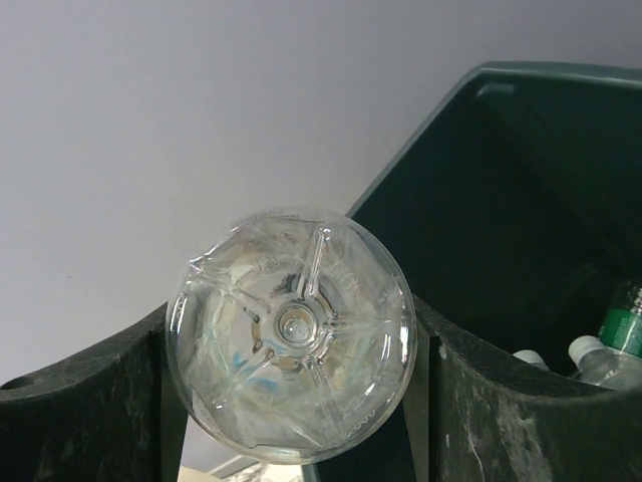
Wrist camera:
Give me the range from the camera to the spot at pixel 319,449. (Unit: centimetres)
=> Approximately 9.9 centimetres.
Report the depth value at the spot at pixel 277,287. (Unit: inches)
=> 4.1 inches, roughly.
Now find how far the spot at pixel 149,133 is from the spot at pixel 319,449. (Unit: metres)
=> About 0.421 metres apart.
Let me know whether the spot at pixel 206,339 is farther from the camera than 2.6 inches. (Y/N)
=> Y
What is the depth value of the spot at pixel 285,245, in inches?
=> It's 4.2 inches away.
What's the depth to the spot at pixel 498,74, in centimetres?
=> Somewhere near 30.9 centimetres.
